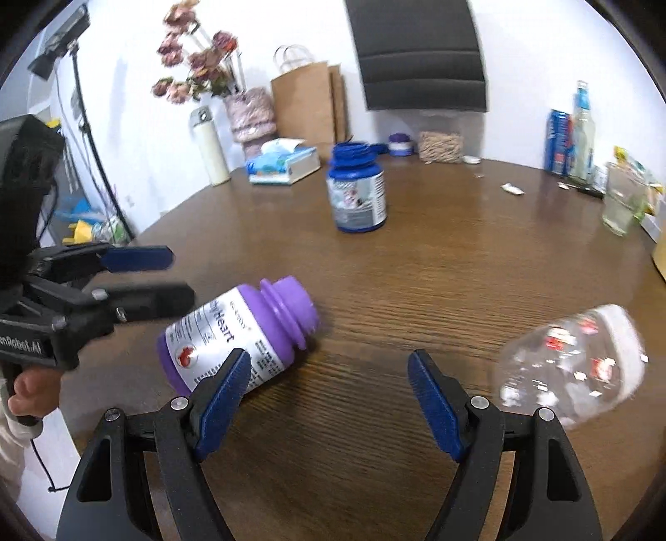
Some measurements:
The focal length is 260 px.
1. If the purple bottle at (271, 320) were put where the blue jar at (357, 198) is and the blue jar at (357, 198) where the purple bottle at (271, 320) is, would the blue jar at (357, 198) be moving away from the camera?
No
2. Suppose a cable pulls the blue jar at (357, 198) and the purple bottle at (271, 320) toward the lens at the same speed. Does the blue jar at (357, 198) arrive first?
No
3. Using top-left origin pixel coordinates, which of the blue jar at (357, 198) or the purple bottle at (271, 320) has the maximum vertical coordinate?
The purple bottle
